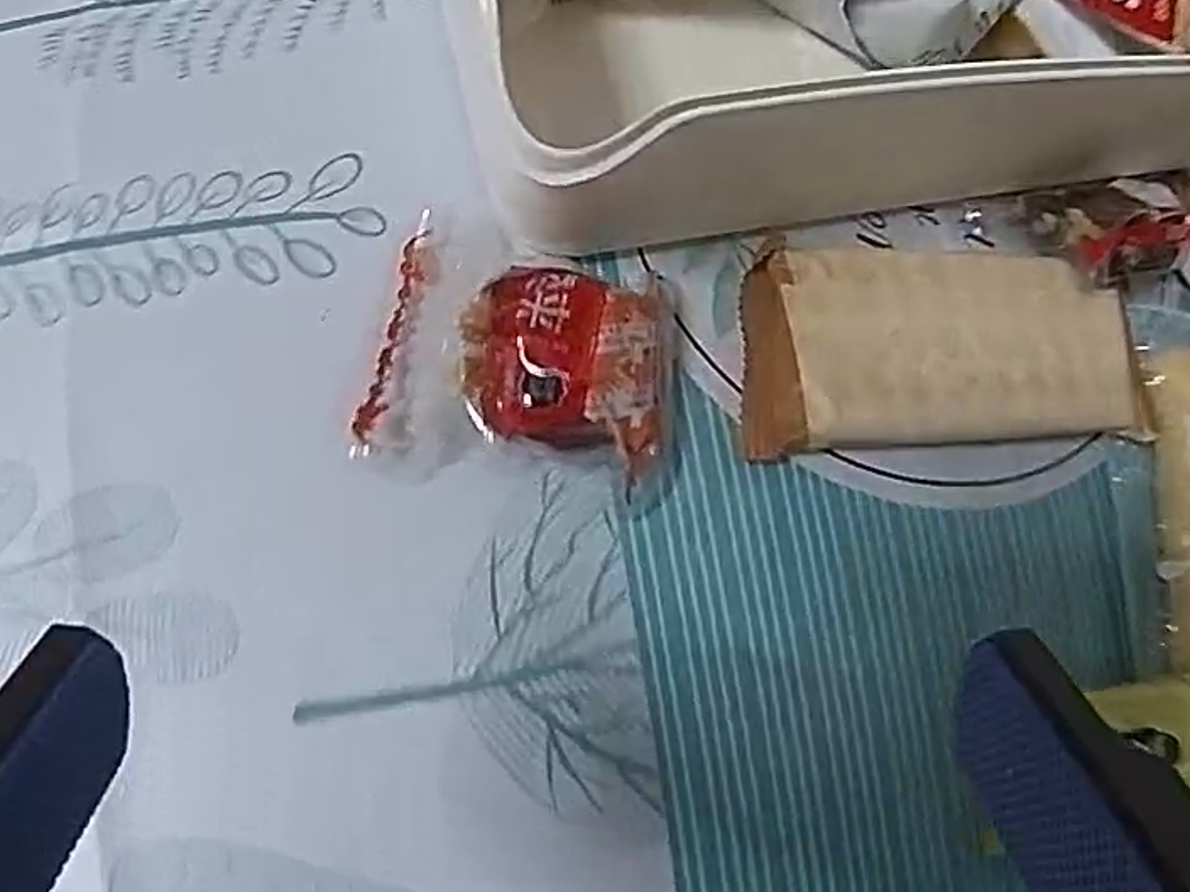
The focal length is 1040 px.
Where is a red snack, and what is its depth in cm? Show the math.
Pixel: (563, 365)
Opposite edges: (463, 340), (665, 389)
Apparent size = √((665 − 463)² + (389 − 340)²) = 208 px
True size ≈ 5.0 cm
Depth = focal length × true size ÷ apparent size = 1040 × 5.0 ÷ 208 = 25.0 cm
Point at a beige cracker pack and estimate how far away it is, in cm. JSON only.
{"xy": [933, 347], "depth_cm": 26.7}
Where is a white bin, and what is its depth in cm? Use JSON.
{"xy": [874, 151], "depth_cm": 24.4}
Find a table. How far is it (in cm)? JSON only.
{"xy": [196, 389], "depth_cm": 25.9}
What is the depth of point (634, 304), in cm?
25.2
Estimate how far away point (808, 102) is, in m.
0.209
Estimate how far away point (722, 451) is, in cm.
26.9
